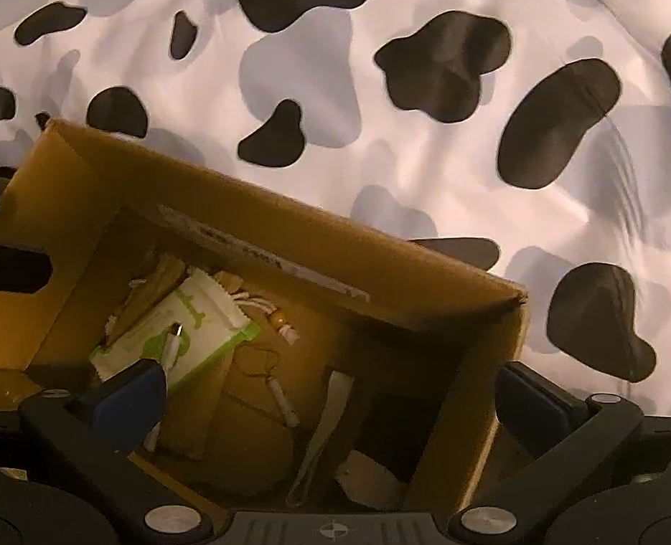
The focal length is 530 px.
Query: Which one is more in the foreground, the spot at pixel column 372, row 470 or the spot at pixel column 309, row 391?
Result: The spot at pixel column 372, row 470
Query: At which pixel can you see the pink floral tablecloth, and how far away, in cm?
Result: I can't answer that: there isn't a pink floral tablecloth in the photo.
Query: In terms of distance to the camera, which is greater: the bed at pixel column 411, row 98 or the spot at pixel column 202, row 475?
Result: The spot at pixel column 202, row 475
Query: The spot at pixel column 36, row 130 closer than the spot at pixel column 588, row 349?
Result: No
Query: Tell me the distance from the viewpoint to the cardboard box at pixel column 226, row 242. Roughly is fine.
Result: 28 cm
